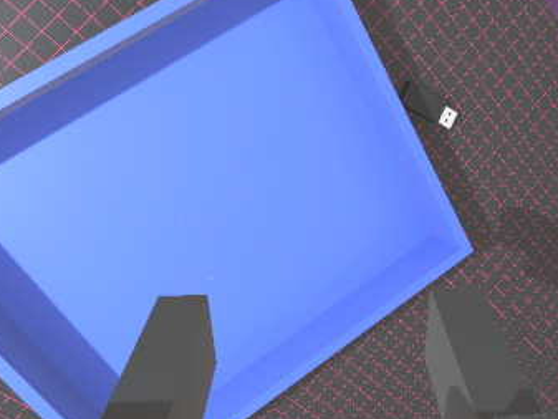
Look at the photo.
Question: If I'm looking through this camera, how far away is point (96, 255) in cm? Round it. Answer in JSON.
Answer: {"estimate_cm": 32}

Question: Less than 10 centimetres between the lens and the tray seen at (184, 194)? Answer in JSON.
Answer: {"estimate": false}

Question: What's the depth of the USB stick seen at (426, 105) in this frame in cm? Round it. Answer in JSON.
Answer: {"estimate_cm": 34}

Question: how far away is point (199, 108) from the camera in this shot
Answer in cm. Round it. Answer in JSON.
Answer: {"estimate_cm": 32}

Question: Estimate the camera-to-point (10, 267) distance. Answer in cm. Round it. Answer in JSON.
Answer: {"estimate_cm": 31}

